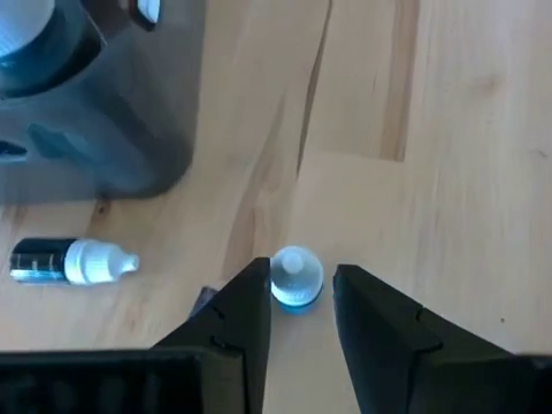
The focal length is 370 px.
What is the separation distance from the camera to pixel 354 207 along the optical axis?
0.471 feet

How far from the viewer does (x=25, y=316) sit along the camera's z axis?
0.443 feet

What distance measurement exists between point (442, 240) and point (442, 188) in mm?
22

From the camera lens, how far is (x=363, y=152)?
153 mm

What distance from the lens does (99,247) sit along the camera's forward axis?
5.40 inches

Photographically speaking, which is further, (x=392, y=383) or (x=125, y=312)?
(x=125, y=312)

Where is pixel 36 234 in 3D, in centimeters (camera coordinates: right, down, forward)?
(-9.8, 1.1, 14.9)

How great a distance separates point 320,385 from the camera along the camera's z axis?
12.0 cm

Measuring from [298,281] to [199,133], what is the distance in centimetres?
8.2

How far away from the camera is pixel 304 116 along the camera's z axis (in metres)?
0.161

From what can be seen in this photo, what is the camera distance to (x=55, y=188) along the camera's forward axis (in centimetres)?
14.2

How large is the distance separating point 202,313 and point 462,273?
10.1 cm

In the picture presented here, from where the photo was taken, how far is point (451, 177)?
14.7 centimetres

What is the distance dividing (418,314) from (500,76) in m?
0.141

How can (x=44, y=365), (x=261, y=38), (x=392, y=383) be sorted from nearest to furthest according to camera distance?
1. (x=44, y=365)
2. (x=392, y=383)
3. (x=261, y=38)

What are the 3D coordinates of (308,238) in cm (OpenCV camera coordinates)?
(1.2, 1.2, 14.0)

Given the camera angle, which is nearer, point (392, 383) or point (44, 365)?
point (44, 365)

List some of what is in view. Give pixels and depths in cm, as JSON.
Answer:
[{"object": "white cap", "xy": [73, 263], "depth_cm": 13.3}, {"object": "blue cap", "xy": [296, 280], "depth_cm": 11.3}]
